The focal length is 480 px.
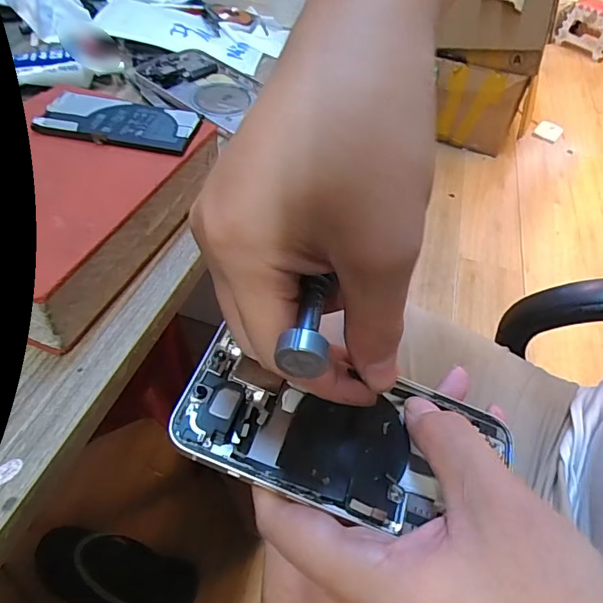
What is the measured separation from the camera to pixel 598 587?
0.150 metres

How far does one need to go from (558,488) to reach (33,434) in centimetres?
31.0

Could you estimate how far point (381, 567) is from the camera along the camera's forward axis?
6.51 inches

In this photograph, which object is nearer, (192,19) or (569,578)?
(569,578)

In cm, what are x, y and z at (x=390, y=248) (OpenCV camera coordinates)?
(2.8, -1.7, 15.4)

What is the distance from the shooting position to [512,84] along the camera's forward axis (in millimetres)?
1630

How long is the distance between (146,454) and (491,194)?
1.363 m

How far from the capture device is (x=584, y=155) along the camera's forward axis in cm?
187.2

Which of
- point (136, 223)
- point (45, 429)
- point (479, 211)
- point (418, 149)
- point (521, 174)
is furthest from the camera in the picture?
point (521, 174)

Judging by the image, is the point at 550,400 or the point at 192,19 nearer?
the point at 550,400

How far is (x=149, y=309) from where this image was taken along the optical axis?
0.251m

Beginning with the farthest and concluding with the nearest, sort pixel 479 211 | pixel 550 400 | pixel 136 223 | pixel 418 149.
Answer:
pixel 479 211 > pixel 550 400 > pixel 136 223 > pixel 418 149

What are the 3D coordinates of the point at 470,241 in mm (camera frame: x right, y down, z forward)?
(516, -183, 1475)

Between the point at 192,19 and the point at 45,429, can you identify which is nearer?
the point at 45,429

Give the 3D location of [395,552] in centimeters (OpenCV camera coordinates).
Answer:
(3.3, 8.8, 17.0)

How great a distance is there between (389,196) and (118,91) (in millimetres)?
347

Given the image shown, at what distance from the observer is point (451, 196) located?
5.313 ft

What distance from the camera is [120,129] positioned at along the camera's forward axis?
0.279 meters

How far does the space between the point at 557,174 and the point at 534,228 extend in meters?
0.386

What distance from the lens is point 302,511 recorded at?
0.188m

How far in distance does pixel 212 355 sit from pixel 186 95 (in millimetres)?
269

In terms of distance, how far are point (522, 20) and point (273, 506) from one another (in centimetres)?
168.5

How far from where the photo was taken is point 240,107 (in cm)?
39.2
